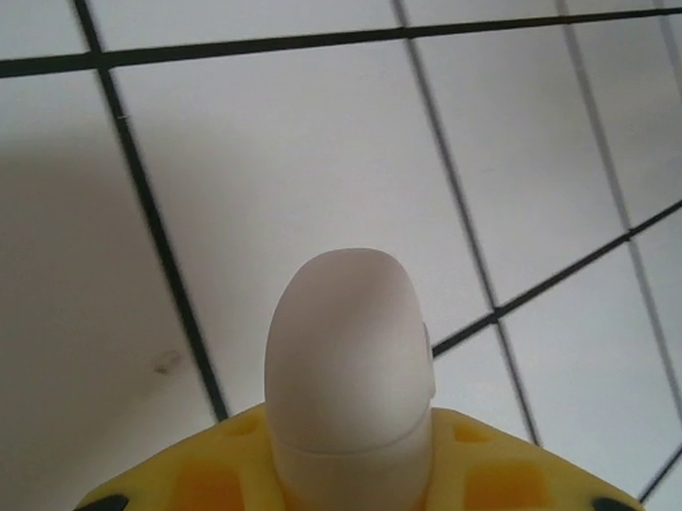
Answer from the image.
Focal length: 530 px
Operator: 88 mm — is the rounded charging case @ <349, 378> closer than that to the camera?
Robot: Yes.
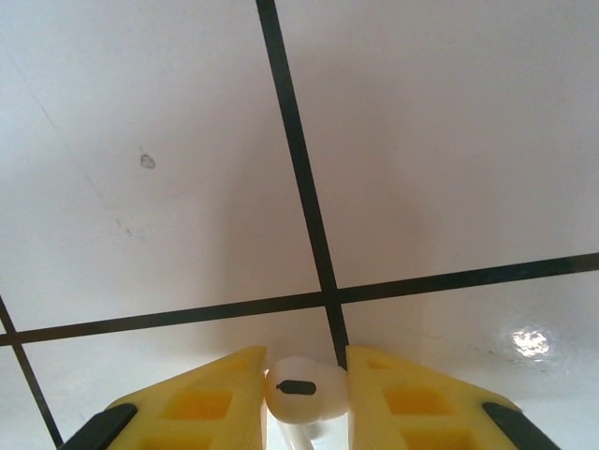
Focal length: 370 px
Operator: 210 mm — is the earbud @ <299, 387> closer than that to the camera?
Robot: Yes.
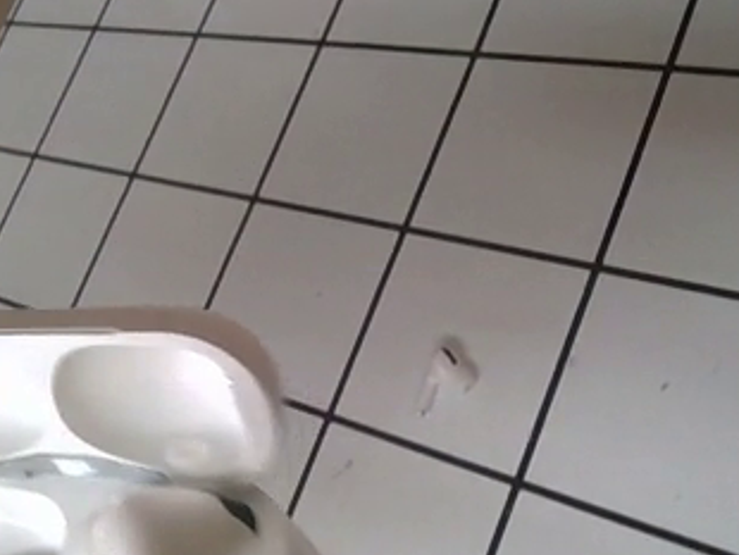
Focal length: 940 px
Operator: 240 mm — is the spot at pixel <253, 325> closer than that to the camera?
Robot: No.
